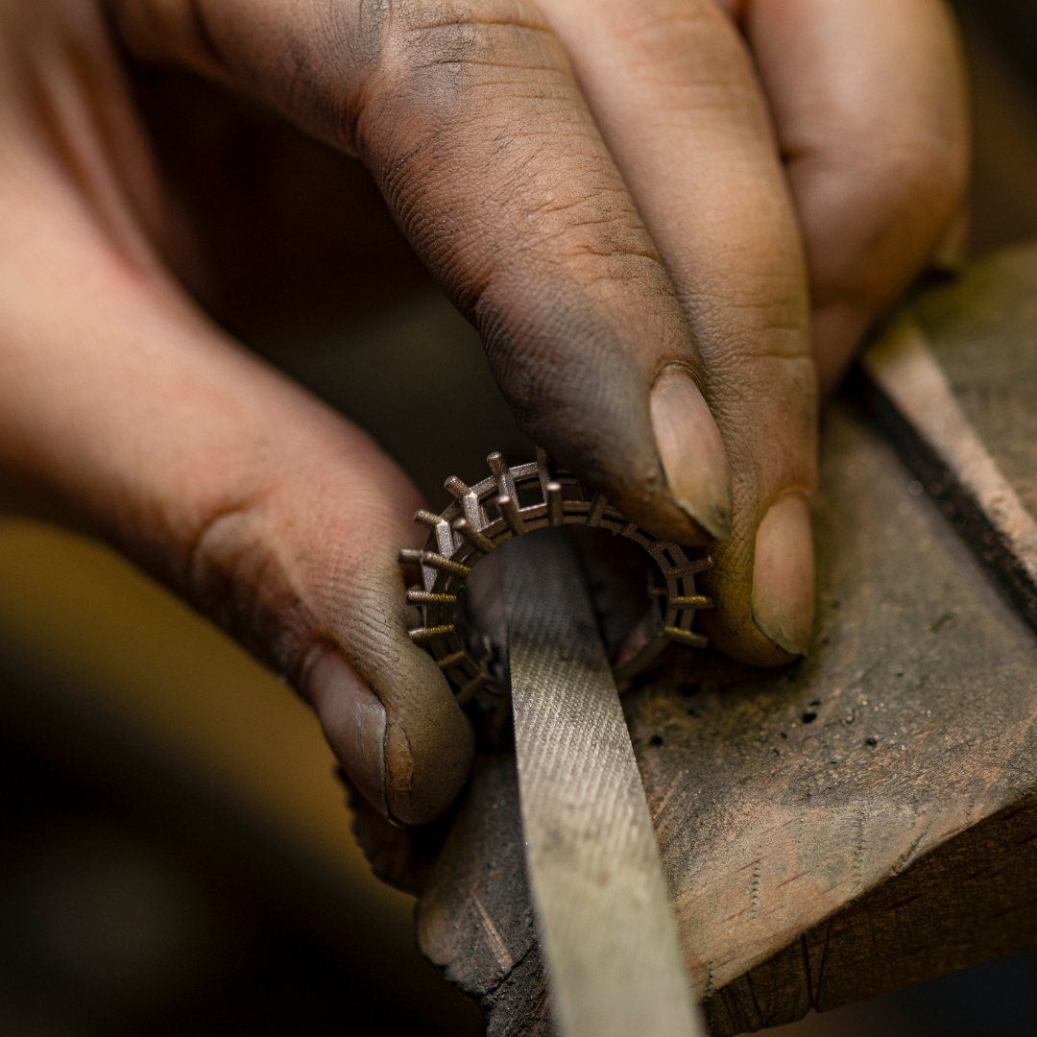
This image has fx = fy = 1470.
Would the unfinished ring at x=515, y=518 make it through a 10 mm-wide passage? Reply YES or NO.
NO
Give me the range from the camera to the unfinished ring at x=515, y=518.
11.2 cm
